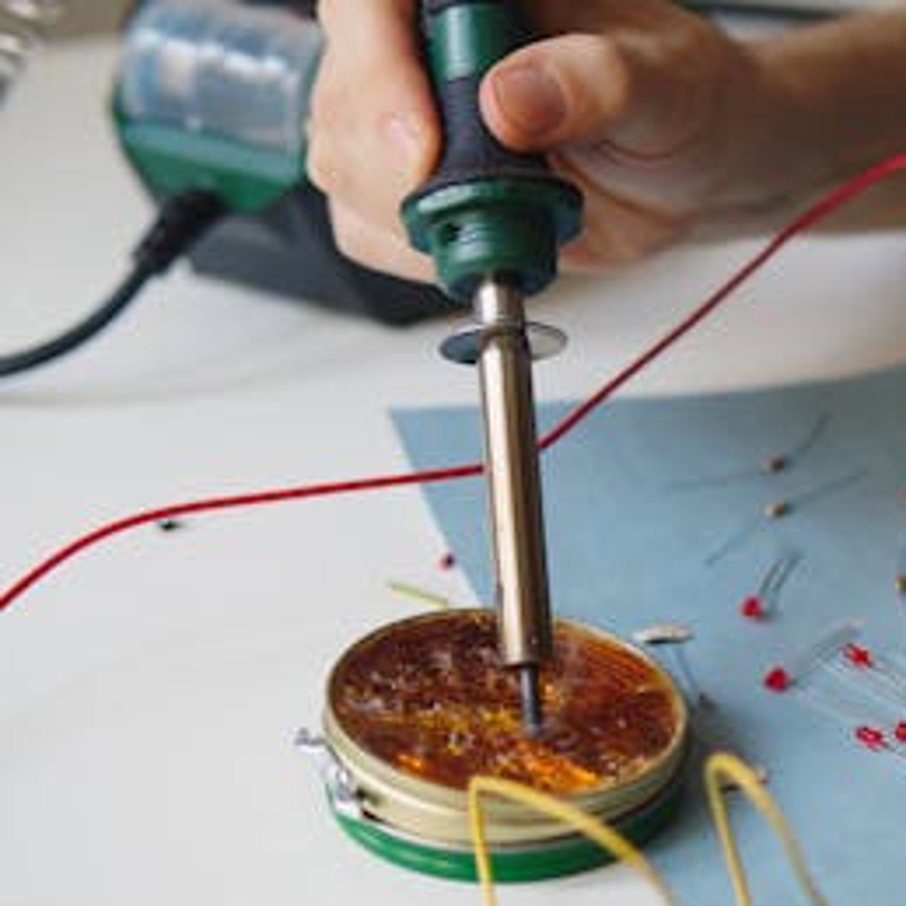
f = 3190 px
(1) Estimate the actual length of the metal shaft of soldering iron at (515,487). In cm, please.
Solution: about 8.5 cm
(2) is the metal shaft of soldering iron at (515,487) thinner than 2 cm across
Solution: yes
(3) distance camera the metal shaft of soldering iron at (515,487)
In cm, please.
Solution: about 59.9 cm
